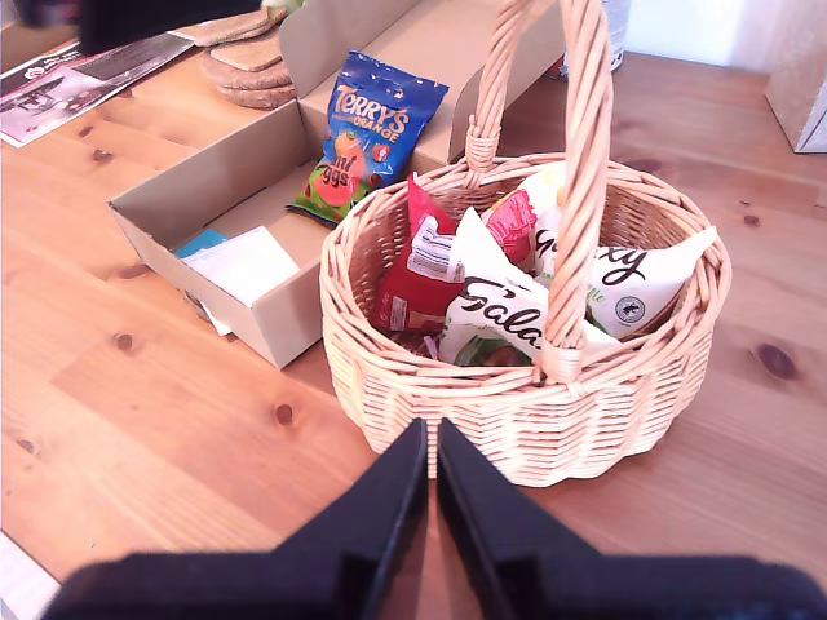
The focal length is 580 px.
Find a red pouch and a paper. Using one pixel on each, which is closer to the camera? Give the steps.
Red pouch: pixel (418, 289), depth ≈ 35.6 cm
Paper: pixel (246, 265), depth ≈ 49.1 cm
Depths: 35.6 < 49.1
Answer: red pouch
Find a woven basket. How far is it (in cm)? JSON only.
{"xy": [549, 423], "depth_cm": 27.6}
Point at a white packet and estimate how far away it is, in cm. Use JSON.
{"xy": [504, 304], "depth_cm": 30.1}
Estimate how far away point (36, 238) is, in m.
0.560
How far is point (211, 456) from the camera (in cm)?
37.9
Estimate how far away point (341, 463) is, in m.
0.368
